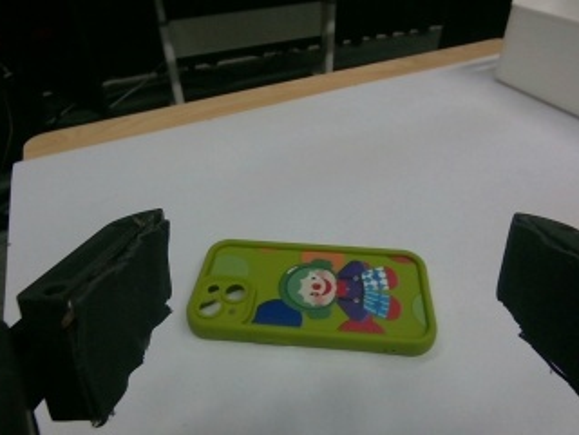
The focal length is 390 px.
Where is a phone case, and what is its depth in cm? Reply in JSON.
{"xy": [283, 294], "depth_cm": 24.6}
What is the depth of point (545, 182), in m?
0.353
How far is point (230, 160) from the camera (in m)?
0.377
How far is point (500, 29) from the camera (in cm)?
146.5
